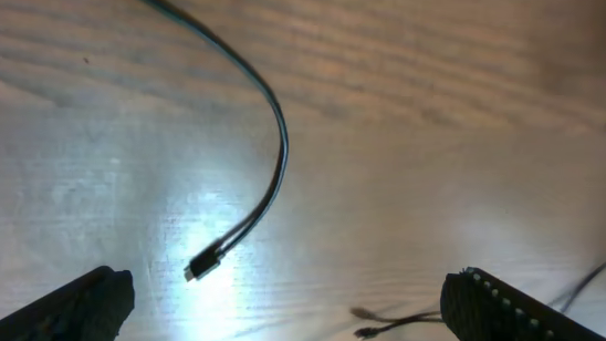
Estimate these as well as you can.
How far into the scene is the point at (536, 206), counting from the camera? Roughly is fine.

368mm.

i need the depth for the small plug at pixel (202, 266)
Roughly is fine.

261mm.

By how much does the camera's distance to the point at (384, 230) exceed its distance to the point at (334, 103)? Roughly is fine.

65mm.

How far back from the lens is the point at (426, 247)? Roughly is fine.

337mm.

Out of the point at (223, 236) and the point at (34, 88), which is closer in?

The point at (34, 88).

